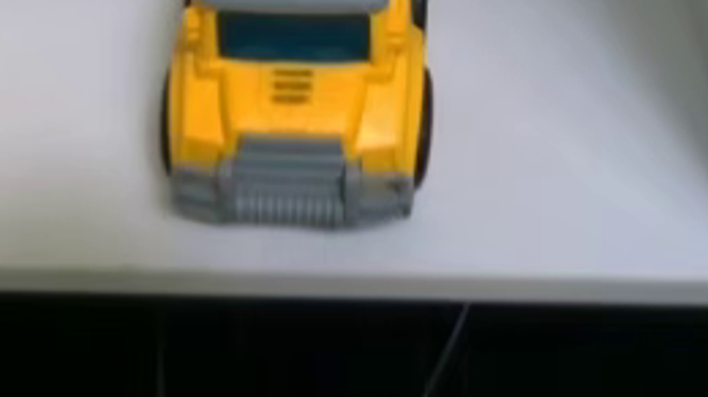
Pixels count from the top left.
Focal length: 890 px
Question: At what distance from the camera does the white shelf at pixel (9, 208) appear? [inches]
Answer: 9 in.

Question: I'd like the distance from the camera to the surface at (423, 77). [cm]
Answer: 21 cm.

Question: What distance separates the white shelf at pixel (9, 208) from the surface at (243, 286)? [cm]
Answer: 6 cm.

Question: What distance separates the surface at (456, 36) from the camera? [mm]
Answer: 263 mm.

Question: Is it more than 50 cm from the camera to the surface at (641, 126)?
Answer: Nope.

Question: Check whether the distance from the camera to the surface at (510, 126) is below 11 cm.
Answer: Nope.

